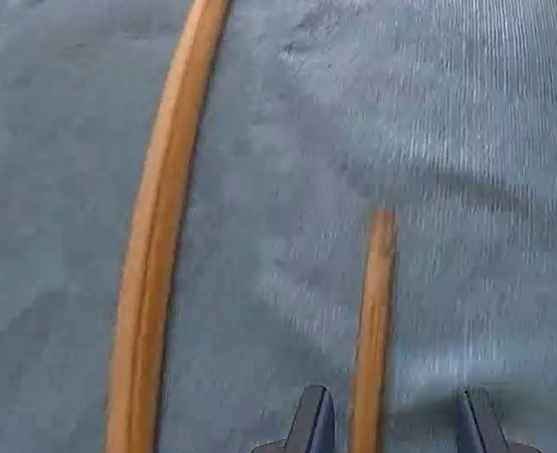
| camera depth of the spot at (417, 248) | 13.5 centimeters |
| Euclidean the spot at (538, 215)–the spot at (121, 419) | 13.0 centimeters |
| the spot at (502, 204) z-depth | 13.4 centimeters |
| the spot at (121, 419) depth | 13.3 centimeters |
